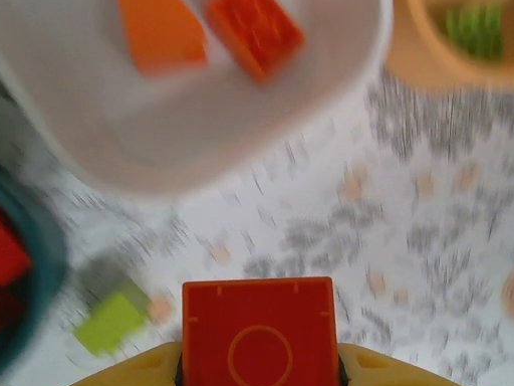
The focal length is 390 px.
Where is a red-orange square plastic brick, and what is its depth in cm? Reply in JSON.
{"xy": [260, 362], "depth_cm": 7.4}
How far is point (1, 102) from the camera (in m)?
0.21
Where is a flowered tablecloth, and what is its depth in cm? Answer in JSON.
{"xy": [451, 241], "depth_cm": 24.9}
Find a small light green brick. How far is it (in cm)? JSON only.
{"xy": [111, 320], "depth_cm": 19.6}
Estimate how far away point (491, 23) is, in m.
0.22
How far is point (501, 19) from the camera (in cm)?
24.2
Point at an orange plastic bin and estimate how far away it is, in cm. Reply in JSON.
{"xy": [431, 65], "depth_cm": 18.8}
